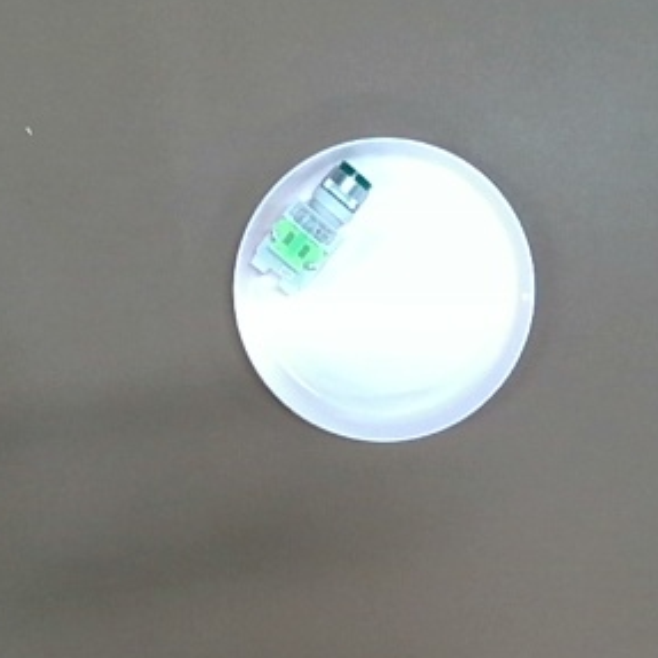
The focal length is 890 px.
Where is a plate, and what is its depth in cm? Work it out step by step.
Location: (402, 338)
Edge pixels: (384, 138), (384, 441)
Apparent span = 441 - 138 = 303 px
True span ≈ 18.5 cm
Distance = focal length · true span / apparent span = 890 · 18.5 / 303 = 54.3 cm
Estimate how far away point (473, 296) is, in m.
0.556
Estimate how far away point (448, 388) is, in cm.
56.6
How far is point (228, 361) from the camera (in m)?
0.567
